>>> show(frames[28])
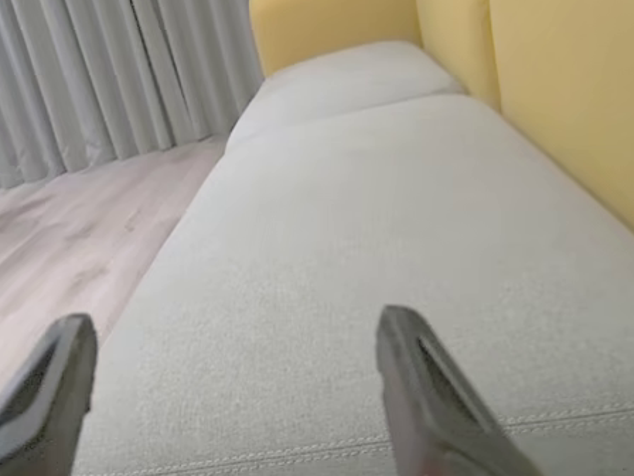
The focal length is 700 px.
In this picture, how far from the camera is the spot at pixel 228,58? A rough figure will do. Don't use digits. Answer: Three hundred forty-five centimetres.
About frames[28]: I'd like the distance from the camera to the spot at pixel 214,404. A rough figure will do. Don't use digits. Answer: Fifty-three centimetres.
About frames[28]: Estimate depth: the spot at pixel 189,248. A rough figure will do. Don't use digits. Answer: Eighty-seven centimetres.
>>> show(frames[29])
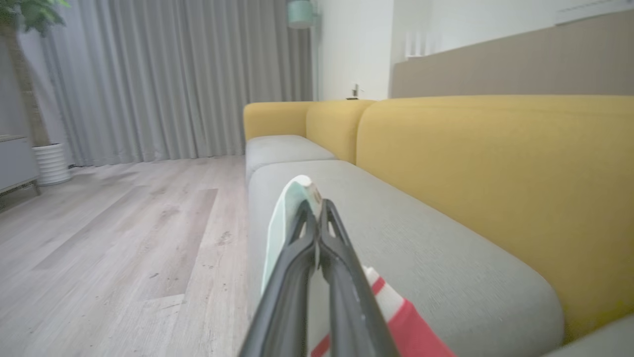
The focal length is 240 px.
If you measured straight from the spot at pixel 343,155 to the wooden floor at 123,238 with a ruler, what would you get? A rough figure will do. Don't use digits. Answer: One hundred twenty-nine centimetres.
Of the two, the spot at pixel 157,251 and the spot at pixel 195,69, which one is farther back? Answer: The spot at pixel 195,69.
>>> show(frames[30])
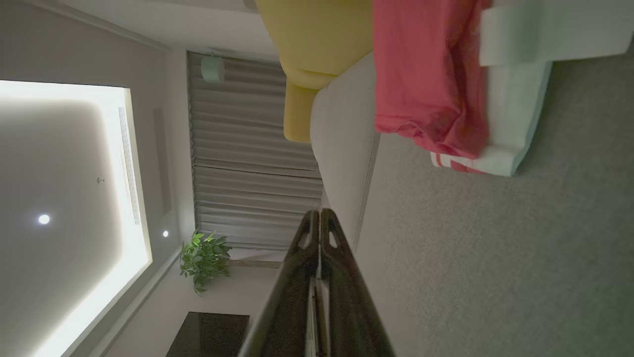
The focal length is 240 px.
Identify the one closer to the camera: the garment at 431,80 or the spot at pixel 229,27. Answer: The garment at 431,80.
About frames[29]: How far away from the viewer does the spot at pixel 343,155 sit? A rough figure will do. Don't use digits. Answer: One hundred fifty centimetres.
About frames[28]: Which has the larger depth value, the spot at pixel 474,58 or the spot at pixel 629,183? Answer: The spot at pixel 474,58.
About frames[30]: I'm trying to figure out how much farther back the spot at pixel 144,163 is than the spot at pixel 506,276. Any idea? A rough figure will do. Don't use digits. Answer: Two hundred eighty-six centimetres.
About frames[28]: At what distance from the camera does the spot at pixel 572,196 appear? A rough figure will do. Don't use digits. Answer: Seventy-eight centimetres.
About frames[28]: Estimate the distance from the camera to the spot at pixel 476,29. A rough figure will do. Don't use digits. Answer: One hundred forty-eight centimetres.
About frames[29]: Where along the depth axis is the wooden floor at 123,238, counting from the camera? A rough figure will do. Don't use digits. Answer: One hundred twenty-three centimetres.
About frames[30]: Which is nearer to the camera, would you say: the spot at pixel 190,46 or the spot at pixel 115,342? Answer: The spot at pixel 115,342.
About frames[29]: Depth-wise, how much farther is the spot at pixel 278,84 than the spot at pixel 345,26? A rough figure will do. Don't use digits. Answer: One hundred six centimetres.
